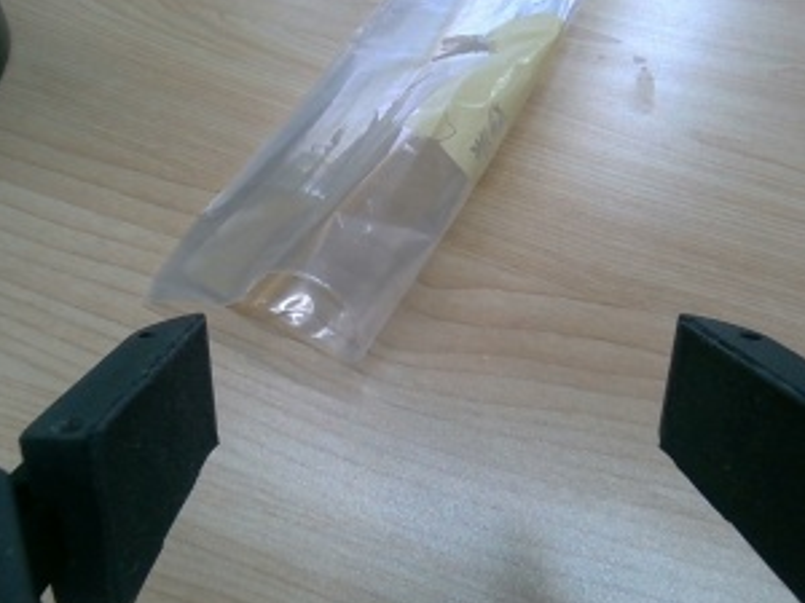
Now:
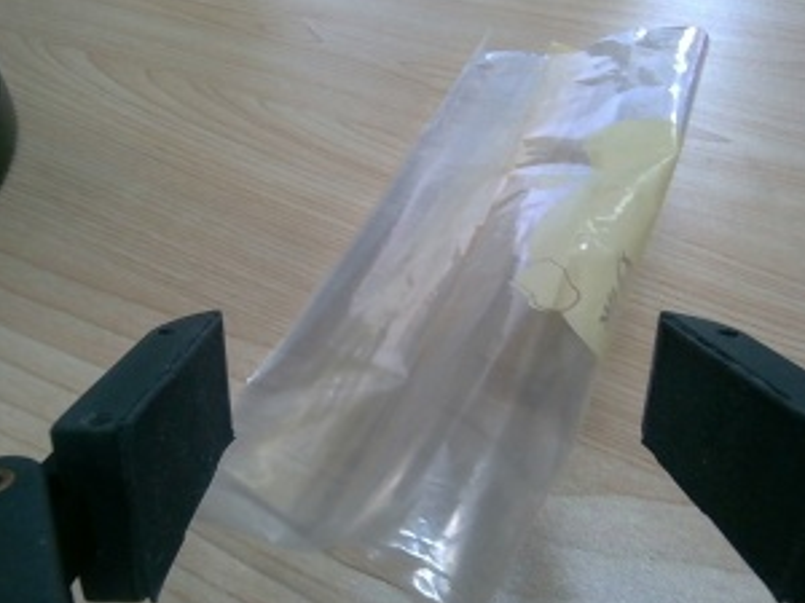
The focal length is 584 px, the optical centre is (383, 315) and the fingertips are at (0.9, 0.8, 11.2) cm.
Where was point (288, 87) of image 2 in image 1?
[244, 3]
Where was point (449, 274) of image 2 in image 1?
[366, 134]
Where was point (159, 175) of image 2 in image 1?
[133, 72]
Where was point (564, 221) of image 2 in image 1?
[455, 88]
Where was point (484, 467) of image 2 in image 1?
[372, 251]
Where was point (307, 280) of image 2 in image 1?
[252, 145]
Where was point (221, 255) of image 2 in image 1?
[184, 130]
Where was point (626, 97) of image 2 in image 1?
[526, 0]
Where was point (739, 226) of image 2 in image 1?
[615, 105]
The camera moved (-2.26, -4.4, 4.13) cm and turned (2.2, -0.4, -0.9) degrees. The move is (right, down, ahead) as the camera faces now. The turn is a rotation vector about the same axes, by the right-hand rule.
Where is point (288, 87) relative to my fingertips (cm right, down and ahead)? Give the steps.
Same point in image 1: (244, 3)
Lens distortion: small
With the camera's turn undone = (244, 3) rotated by (-2.2, 0.4, 0.9) degrees = (256, 30)
Disparity in y = 30 - 87 = -57 px
Pixels from centre = 30 - 315 = -285 px
Depth = (focal length × move down - pixels from centre × move ahead) / disparity = (584 × (-4.4) - (-285) × 4.13) / (-57) = (-2569.6 - (-1177.05)) / (-57) = -1392.55 / (-57) = 24.4 cm
Right of the camera = (x - centre x) × depth / focal length = (288 - 383) × 24.4 / 584 = -4.0 cm
Down from the camera = (y - centre y) × depth / focal length = (87 - 315) × 24.4 / 584 = -9.5 cm
From the fingertips = (right, down, depth) - fingertips = (-4.0, -9.5, 24.4) - (0.9, 0.8, 11.2) = (-4.9, -10.3, 13.2) cm
Between the fingers? no
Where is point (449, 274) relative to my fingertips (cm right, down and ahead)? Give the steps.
Same point in image 1: (366, 134)
Lens distortion: small
With the camera's turn undone = (366, 134) rotated by (-2.2, 0.4, 0.9) degrees = (373, 158)
Disparity in y = 158 - 274 = -116 px
Pixels from centre = 158 - 315 = -157 px
Depth = (focal length × move down - pixels from centre × move ahead) / disparity = (584 × (-4.4) - (-157) × 4.13) / (-116) = (-2569.6 - (-648.41)) / (-116) = -1921.19 / (-116) = 16.6 cm
Right of the camera = (x - centre x) × depth / focal length = (449 - 383) × 16.6 / 584 = 1.9 cm
Down from the camera = (y - centre y) × depth / focal length = (274 - 315) × 16.6 / 584 = -1.2 cm
From the fingertips = (right, down, depth) - fingertips = (1.9, -1.2, 16.6) - (0.9, 0.8, 11.2) = (1.0, -2.0, 5.4) cm
Between the fingers? no
